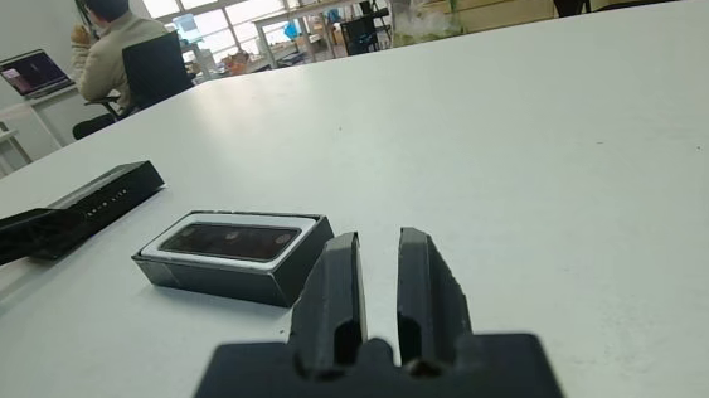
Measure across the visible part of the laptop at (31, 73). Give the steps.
True size ≈ 25.8 cm
Endpoints: (25, 53), (39, 96)
Size in pixels = √((39 - 25)² + (96 - 53)²) = 45 px
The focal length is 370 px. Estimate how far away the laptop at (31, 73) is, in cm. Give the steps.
Depth = focal length · true size / size in pixels = 370 · 25.8 / 45 = 212.1 cm
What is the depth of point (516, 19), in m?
2.303
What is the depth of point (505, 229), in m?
0.185
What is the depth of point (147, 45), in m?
1.870
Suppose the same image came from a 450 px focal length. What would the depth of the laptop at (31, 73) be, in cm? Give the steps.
Depth = focal length · true size / size in pixels = 450 · 25.8 / 45 = 258.0 cm
